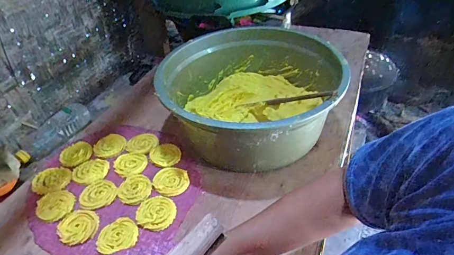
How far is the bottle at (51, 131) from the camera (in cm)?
95.1
